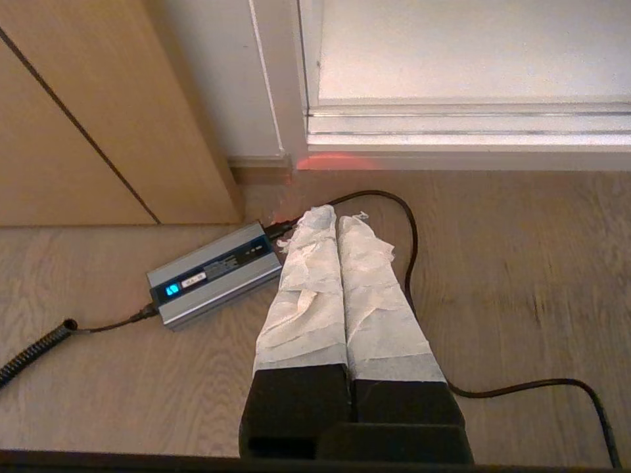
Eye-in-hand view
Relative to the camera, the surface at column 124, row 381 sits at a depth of 720mm.
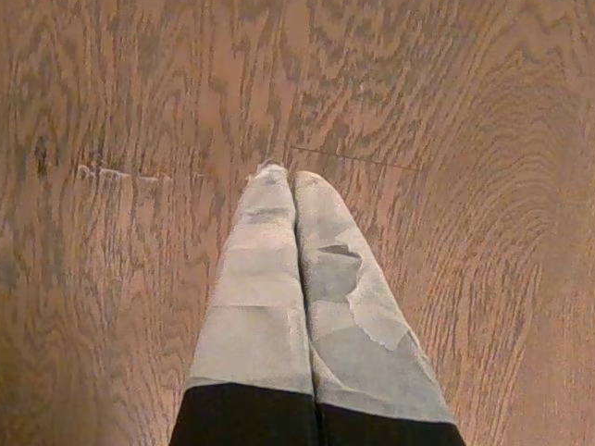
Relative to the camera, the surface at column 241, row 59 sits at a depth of 564mm.
